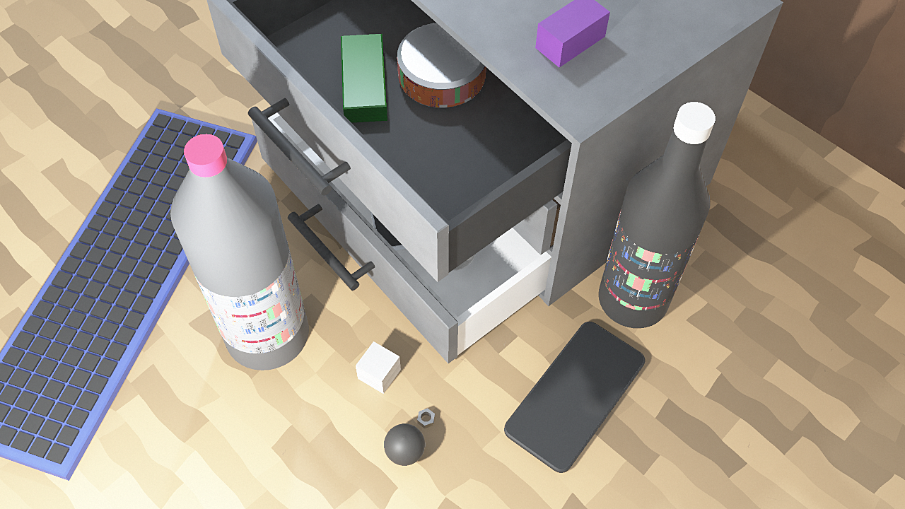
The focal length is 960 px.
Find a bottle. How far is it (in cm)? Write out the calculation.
Pixel: (658, 225)
Endpoints: (624, 199), (700, 230)
Apparent size = sqrt((700 - 624)^2 + (230 - 199)^2) = 82 px
Real size ≈ 7.3 cm
Depth = focal length * real size / apparent size = 960 * 7.3 / 82 = 85.5 cm
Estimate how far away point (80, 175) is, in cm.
111.2
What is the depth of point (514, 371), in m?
0.988
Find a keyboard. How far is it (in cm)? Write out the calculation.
Pixel: (100, 302)
Endpoints: (10, 459), (198, 120)
Apparent size = sqrt((198 - 10)^2 + (459 - 120)^2) = 388 px
Real size ≈ 42.9 cm
Depth = focal length * real size / apparent size = 960 * 42.9 / 388 = 106.1 cm
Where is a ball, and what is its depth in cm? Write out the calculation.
Pixel: (404, 445)
Endpoints: (404, 423), (404, 465)
Apparent size = 465 - 423 = 42 px
Real size ≈ 3.9 cm
Depth = focal length * real size / apparent size = 960 * 3.9 / 42 = 89.1 cm
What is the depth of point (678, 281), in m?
0.958
